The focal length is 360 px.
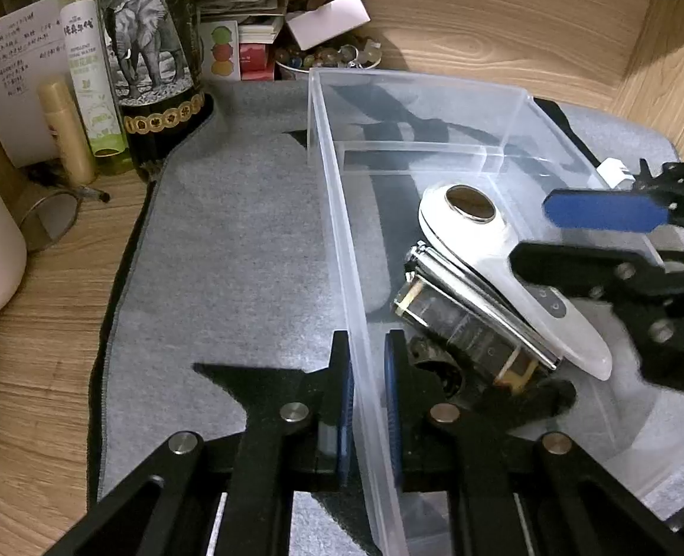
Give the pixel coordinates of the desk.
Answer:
[46,317]

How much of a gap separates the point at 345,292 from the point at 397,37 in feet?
1.233

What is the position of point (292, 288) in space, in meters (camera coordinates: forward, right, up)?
(0.198, -0.027, -0.006)

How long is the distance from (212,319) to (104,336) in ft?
0.231

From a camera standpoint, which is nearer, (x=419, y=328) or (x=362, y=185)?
(x=419, y=328)

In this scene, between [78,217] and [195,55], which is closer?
[195,55]

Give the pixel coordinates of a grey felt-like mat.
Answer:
(230, 247)

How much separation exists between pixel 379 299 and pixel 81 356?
18.0 centimetres

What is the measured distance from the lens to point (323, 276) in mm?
204

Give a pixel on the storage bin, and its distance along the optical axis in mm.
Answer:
(335, 199), 134 mm

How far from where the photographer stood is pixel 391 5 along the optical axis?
0.320 meters

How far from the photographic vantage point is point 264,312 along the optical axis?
188mm

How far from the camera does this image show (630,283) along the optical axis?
0.084 m

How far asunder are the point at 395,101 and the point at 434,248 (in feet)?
0.343

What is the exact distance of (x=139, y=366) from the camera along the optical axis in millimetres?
164

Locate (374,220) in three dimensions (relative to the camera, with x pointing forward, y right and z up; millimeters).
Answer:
(230, 20, 37)

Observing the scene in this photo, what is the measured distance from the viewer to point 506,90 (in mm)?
215

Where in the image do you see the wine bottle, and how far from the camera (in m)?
(150, 23), 0.157 m

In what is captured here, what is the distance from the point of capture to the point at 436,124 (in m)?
0.235

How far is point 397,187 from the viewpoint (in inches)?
9.91

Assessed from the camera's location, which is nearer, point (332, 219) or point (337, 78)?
point (332, 219)
